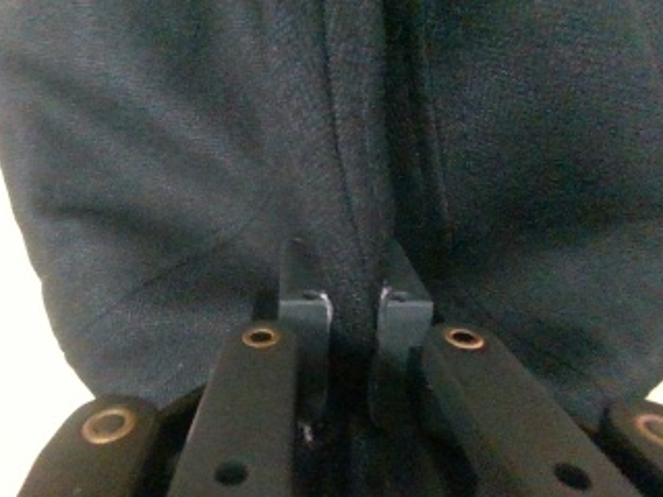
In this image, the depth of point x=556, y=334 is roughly 5.2 inches.
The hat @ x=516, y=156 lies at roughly 5.3 inches from the camera.
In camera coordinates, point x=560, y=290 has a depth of 5.4 inches.
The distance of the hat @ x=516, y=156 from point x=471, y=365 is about 3.3 inches.
